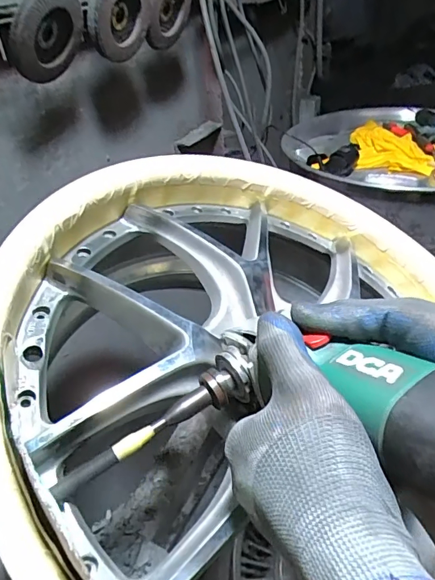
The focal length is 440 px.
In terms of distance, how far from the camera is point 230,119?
2.691 ft

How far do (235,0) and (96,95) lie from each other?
0.342 metres

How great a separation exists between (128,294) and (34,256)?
8.1 cm

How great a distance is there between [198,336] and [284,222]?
258 millimetres

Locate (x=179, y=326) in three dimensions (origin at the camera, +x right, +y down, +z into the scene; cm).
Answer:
(-3.1, 3.0, 36.1)

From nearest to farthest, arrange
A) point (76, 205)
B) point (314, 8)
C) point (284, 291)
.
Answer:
point (76, 205) < point (284, 291) < point (314, 8)

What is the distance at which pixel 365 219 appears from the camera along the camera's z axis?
0.547 meters

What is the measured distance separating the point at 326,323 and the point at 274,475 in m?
0.100

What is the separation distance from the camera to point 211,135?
2.609ft

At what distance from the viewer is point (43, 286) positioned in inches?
15.18

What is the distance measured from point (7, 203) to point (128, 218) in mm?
169

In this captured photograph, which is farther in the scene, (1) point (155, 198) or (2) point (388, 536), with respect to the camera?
(1) point (155, 198)

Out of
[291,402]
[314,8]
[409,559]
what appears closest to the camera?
[409,559]

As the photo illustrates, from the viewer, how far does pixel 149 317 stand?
36.5 centimetres

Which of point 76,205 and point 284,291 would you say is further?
point 284,291

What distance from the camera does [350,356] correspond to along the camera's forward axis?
10.24 inches

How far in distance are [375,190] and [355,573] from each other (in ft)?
2.365

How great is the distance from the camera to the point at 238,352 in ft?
1.082

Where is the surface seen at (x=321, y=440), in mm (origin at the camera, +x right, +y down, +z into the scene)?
(49, 70, 206)

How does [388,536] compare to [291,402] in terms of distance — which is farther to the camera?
[291,402]

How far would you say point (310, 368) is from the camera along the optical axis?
0.240 metres

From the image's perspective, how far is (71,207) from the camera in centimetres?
40.1

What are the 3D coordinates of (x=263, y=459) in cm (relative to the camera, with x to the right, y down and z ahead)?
(2.3, 8.5, 22.1)
